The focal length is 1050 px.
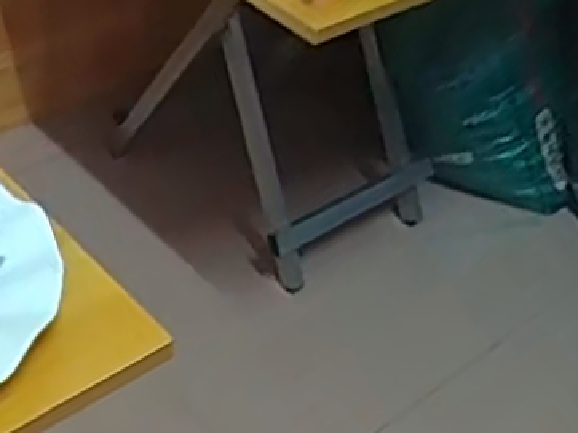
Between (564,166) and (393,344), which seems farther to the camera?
(564,166)

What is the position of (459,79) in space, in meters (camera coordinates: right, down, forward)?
(0.217, -0.176, 1.341)

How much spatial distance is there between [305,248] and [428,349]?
18.5 centimetres

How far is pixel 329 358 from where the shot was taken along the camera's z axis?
1.259m

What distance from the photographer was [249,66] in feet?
3.817

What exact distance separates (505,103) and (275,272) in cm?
37.7

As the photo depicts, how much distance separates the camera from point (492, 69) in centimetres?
134.7

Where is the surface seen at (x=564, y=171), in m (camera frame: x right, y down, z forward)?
(0.361, -0.060, 1.396)

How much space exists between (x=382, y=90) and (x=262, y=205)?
22.6 centimetres

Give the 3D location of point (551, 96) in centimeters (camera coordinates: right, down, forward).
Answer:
(33.7, -15.5, 135.7)

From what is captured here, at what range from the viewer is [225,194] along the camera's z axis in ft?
4.168

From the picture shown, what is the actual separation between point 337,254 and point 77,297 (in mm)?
754

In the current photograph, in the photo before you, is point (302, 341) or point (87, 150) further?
point (87, 150)

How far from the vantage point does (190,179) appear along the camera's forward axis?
1.303 metres

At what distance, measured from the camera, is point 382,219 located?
1.328m

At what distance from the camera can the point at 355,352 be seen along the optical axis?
126.3 centimetres

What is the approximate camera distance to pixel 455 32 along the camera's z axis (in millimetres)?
1328

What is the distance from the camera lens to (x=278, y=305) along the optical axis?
1.259m

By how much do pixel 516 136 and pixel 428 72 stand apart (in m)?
0.138

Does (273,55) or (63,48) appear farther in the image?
(63,48)

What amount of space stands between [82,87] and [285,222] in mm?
343
